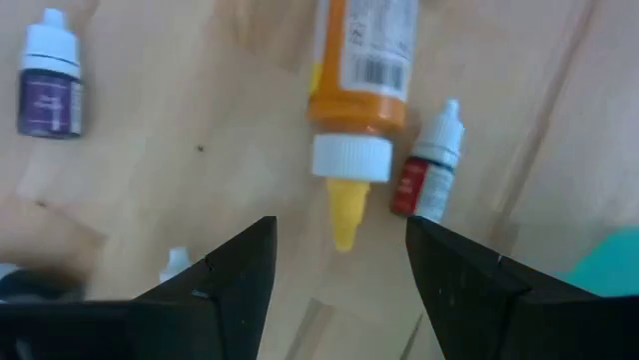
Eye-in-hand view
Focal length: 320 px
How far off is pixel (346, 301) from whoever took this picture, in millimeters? 135 mm
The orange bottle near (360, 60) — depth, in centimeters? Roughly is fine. 10 cm
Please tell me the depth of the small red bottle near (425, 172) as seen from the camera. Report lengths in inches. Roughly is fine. 5 in
